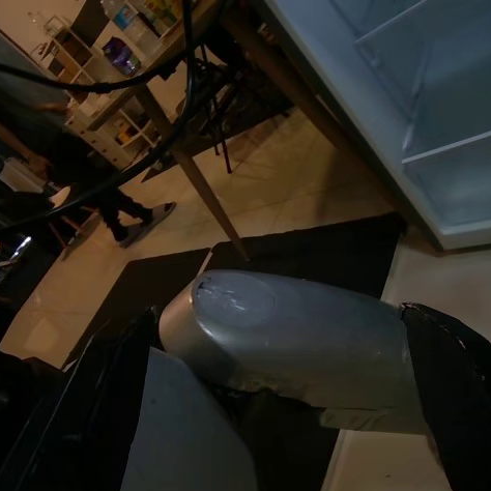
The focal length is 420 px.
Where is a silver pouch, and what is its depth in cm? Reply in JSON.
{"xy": [292, 342], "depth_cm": 26.3}
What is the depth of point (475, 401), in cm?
7.6
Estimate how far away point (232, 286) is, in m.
0.287
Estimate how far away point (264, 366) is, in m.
0.258
